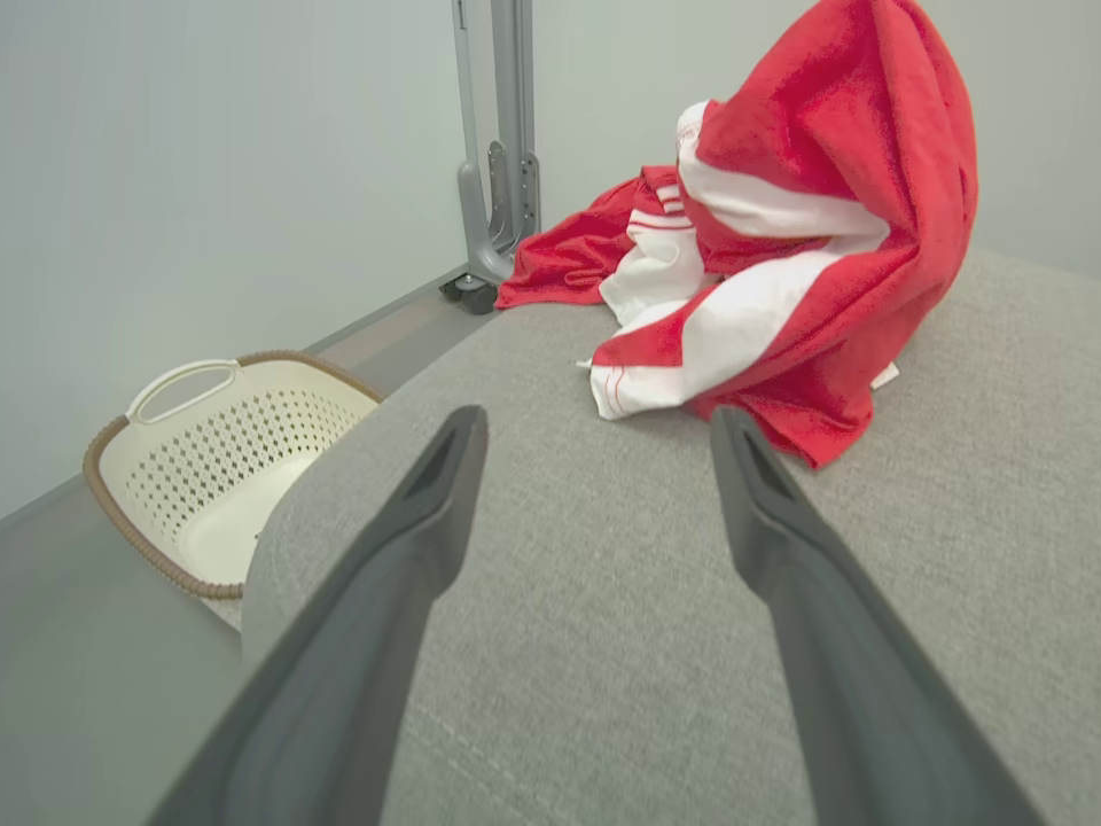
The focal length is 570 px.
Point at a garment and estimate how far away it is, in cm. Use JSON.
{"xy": [770, 236], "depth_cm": 24.2}
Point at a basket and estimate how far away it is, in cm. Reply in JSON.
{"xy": [194, 468], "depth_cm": 58.1}
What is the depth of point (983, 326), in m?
0.310
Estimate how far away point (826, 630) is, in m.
0.069
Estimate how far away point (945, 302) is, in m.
0.330
